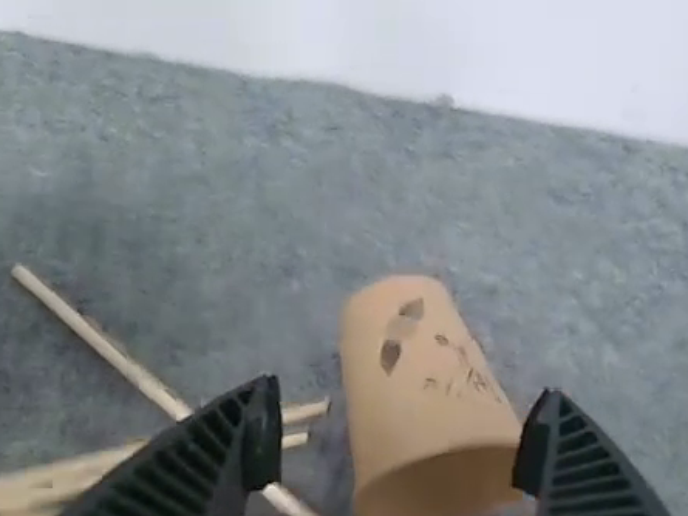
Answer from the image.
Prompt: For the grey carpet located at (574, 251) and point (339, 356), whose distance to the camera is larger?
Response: grey carpet located at (574, 251)

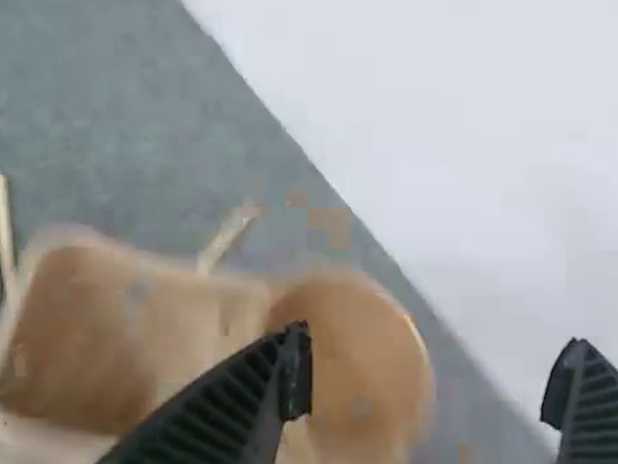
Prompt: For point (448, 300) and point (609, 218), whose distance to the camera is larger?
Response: point (448, 300)

